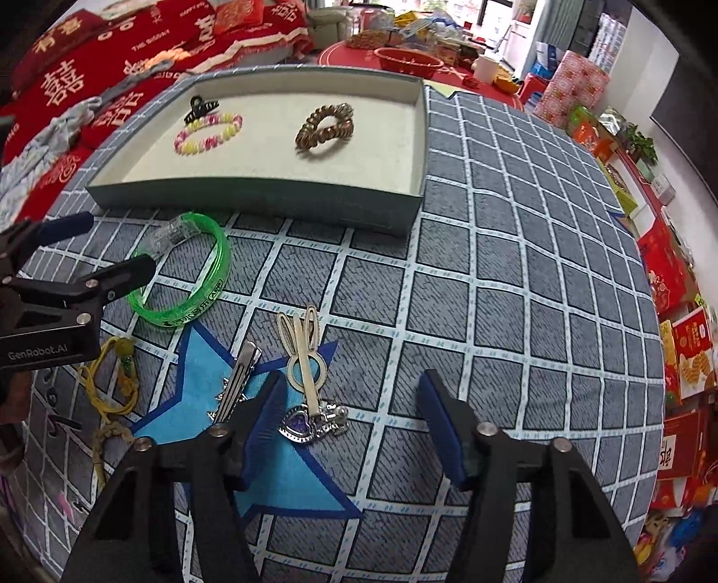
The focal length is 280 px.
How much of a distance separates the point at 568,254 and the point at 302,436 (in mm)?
227

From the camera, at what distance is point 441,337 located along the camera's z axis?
0.137m

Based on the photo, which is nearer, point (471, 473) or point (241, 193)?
point (471, 473)

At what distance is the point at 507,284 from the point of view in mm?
152

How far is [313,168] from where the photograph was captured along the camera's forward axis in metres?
0.183

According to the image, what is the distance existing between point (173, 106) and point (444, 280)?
0.357m

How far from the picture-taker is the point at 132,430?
0.354ft

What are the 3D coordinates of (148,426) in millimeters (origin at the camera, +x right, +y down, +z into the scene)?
(-111, 66, 111)

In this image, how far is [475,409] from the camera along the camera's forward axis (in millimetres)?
124

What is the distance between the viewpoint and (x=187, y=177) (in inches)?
5.32

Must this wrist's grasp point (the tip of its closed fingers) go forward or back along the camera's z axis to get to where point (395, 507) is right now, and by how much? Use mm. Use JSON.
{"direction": "back", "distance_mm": 26}

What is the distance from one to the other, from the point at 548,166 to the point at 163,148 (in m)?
0.417

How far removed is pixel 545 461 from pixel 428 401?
0.054 meters

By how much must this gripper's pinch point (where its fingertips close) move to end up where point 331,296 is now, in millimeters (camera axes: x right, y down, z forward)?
(-11, -42, 15)

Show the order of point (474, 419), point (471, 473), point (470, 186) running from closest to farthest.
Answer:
point (471, 473) < point (474, 419) < point (470, 186)

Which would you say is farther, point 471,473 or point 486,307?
point 486,307

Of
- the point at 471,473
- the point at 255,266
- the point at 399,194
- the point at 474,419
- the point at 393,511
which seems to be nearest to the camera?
the point at 471,473

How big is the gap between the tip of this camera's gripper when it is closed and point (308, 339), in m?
0.031

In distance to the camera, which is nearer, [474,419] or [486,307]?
[474,419]

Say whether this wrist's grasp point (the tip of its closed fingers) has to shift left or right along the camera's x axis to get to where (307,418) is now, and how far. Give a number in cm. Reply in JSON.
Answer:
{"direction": "left", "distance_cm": 2.1}

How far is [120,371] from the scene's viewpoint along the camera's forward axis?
0.112 m

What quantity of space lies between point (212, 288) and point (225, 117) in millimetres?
204

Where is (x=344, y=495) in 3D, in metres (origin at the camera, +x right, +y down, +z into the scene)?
(-0.003, 0.087, 0.106)

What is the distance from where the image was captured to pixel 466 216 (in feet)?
0.570

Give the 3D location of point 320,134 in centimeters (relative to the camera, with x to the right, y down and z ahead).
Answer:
(-2.3, -12.8, 17.6)

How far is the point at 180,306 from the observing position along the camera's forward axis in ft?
0.413

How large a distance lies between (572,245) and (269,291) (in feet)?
0.778
